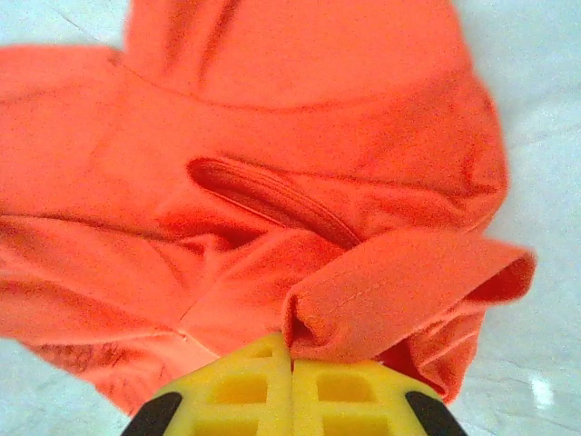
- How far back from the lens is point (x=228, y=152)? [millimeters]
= 186
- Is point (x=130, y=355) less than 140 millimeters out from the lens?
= No
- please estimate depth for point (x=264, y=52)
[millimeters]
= 172
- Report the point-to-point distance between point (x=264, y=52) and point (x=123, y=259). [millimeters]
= 145
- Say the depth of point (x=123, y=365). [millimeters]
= 238
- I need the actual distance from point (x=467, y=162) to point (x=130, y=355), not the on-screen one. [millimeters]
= 229
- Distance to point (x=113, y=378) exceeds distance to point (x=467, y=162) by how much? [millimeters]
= 97
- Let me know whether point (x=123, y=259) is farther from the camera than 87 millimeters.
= Yes
